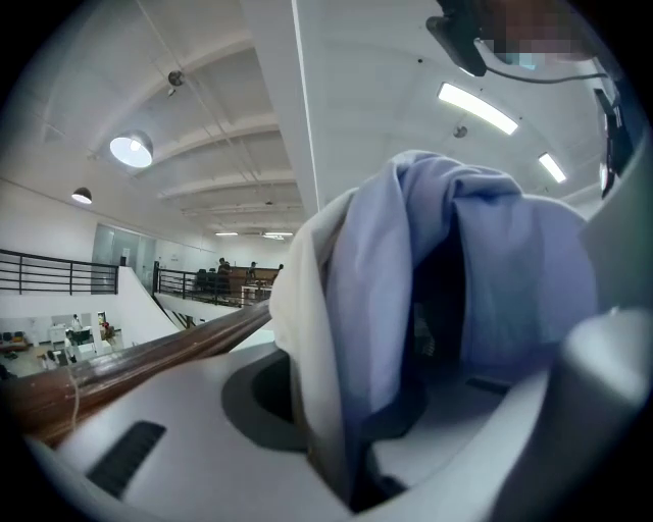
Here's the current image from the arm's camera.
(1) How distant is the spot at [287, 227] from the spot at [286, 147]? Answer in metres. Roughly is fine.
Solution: 4.19 m
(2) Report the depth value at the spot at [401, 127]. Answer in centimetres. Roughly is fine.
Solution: 212 cm
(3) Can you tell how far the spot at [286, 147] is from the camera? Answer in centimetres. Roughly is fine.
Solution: 105 cm
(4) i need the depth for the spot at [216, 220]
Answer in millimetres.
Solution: 4874 mm
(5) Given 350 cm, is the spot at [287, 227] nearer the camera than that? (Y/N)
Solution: N
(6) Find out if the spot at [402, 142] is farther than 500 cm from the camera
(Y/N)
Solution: N
